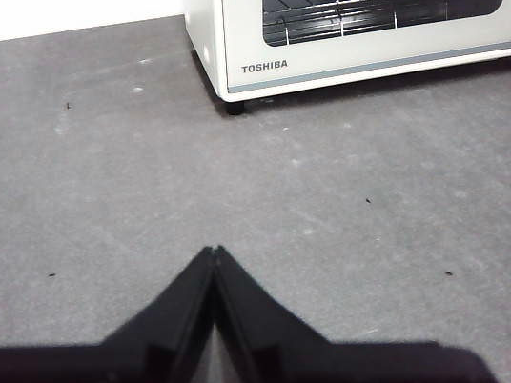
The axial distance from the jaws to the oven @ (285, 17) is 10.8 in.
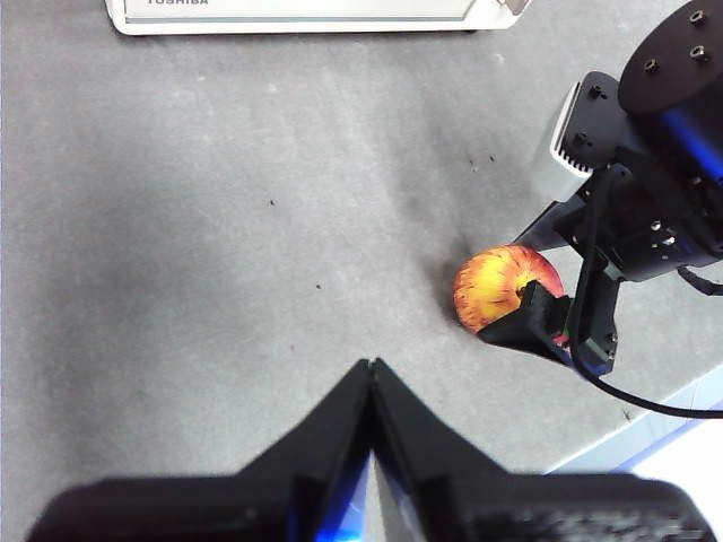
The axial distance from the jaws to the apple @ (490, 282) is 8.8 in.
